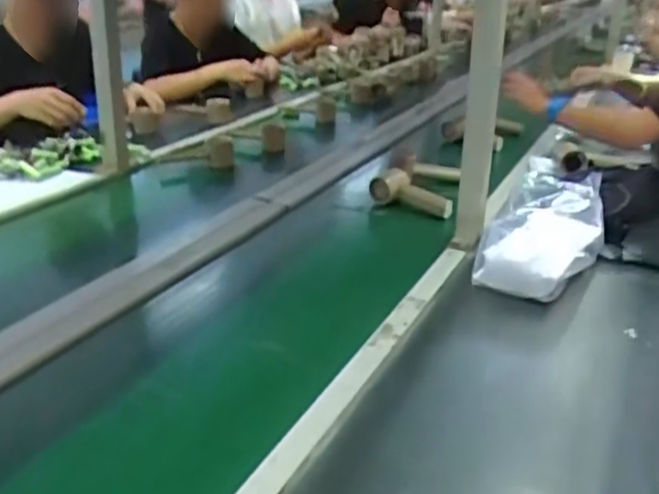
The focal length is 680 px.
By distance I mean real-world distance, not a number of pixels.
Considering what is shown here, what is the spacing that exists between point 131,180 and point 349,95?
676mm

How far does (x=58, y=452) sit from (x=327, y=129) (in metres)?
1.00

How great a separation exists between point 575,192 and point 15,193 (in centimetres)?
94.3

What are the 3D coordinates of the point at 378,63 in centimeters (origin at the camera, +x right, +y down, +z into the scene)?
(14.6, -54.2, 200.9)

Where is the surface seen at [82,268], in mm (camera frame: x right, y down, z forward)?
(-482, 41, 1326)

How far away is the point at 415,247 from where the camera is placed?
1.17m

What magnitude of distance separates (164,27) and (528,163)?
109.6 cm

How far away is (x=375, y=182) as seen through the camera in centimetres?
114.6

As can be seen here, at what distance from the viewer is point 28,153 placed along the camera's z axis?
1269 millimetres

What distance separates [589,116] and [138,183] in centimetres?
96.6

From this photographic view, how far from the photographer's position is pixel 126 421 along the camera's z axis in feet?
2.67

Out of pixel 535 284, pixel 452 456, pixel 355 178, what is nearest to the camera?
pixel 452 456

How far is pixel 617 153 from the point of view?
4.985 ft

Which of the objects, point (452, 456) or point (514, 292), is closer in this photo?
point (452, 456)

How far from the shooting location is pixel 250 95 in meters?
1.79

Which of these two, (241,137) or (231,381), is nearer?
(231,381)

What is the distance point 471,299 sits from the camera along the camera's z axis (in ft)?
3.03

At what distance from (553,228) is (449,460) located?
45.2 centimetres

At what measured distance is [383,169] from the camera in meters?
1.18

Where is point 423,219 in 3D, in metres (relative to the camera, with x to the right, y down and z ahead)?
(0.162, -0.047, 1.169)

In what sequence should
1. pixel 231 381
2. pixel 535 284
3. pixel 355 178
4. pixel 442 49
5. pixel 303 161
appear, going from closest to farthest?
pixel 231 381 → pixel 535 284 → pixel 355 178 → pixel 303 161 → pixel 442 49

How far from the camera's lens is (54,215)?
1.23 meters

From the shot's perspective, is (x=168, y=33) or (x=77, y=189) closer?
(x=77, y=189)
